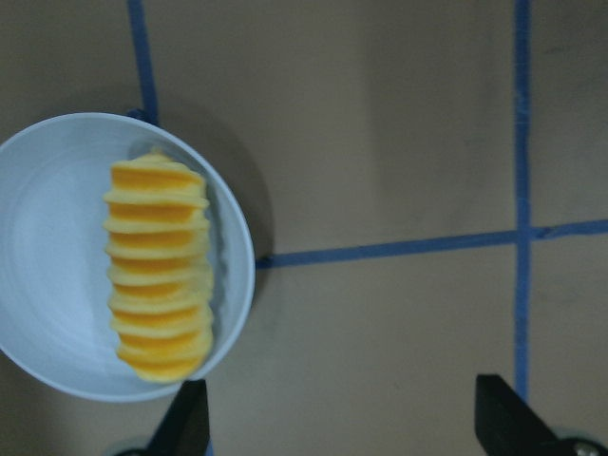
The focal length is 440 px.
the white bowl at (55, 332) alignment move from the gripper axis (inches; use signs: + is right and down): -7.7, 1.5
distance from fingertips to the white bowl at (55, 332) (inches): 10.1
